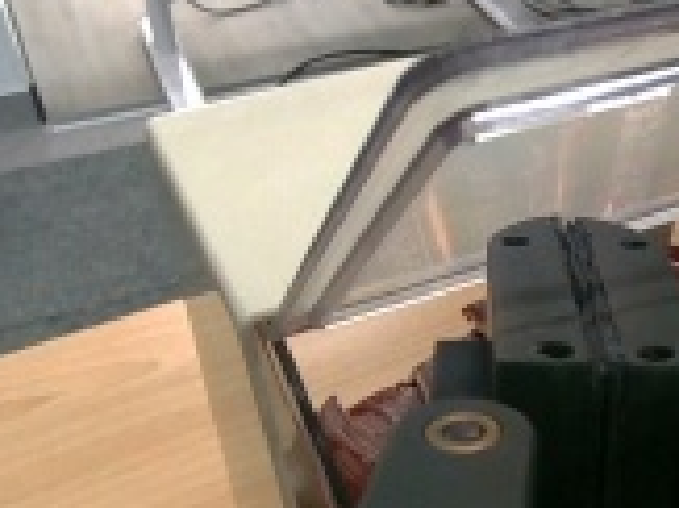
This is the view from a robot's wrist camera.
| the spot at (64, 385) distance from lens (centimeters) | 48 |
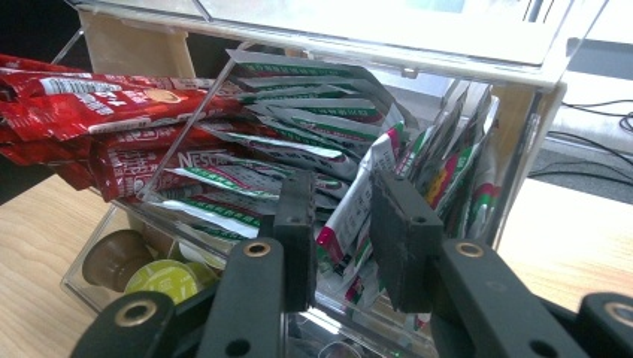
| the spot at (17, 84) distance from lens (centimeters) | 13 |
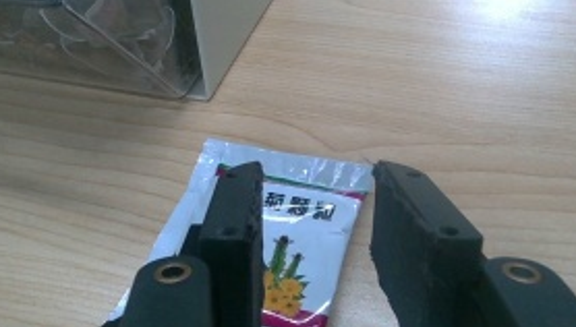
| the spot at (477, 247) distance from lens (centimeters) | 7 |
